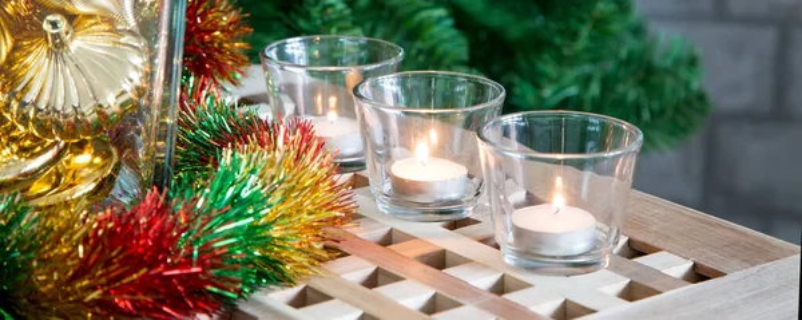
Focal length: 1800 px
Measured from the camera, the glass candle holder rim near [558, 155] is 797 mm away.
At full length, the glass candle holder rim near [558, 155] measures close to 74 mm.
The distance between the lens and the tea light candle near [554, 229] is 814 mm.
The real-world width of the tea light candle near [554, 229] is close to 38 mm.
